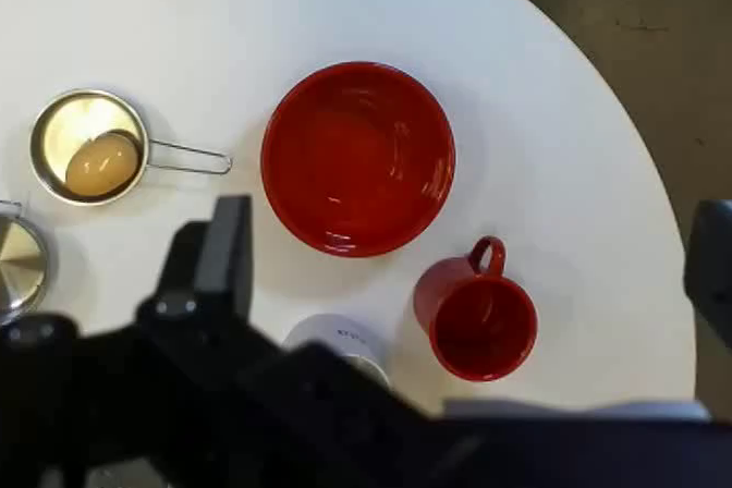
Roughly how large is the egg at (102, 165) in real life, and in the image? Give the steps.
Real size: about 6.9 cm
Opposite edges: (65, 186), (136, 147)
Size in the image = sqrt((136 - 65)^2 + (186 - 147)^2) = 81 px
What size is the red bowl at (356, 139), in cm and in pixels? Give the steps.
Real size: about 15.4 cm
Opposite edges: (358, 62), (358, 256)
Size in the image = 256 - 62 = 194 px
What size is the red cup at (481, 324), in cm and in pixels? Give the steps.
Real size: about 10.4 cm
Opposite edges: (448, 258), (506, 373)
Size in the image = sqrt((506 - 448)^2 + (373 - 258)^2) = 129 px
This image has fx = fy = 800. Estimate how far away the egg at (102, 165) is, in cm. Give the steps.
Depth = focal length * real size / size in the image = 800 * 6.9 / 81 = 68.1 cm
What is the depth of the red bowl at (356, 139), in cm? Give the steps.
Depth = focal length * real size / size in the image = 800 * 15.4 / 194 = 63.5 cm
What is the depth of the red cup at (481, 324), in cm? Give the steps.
Depth = focal length * real size / size in the image = 800 * 10.4 / 129 = 64.5 cm
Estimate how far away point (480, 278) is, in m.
0.606
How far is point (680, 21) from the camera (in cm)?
147.4
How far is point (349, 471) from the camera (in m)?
0.081
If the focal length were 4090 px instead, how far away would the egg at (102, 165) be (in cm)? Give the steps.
Depth = focal length * real size / size in the image = 4090 * 6.9 / 81 = 348.4 cm
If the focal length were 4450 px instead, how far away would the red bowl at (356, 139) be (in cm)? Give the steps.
Depth = focal length * real size / size in the image = 4450 * 15.4 / 194 = 353.2 cm
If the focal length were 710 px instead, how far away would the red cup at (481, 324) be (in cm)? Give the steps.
Depth = focal length * real size / size in the image = 710 * 10.4 / 129 = 57.2 cm
